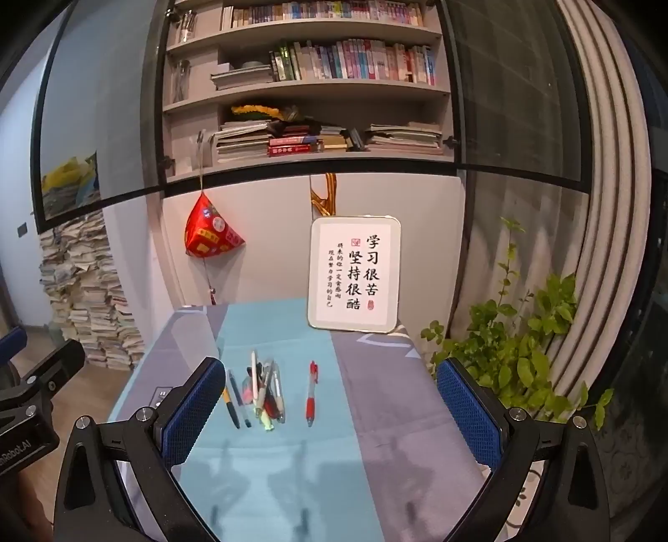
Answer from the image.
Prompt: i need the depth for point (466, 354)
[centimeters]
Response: 53.6 cm

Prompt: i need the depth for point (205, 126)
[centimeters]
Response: 69.1 cm

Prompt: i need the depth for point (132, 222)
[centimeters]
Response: 65.6 cm

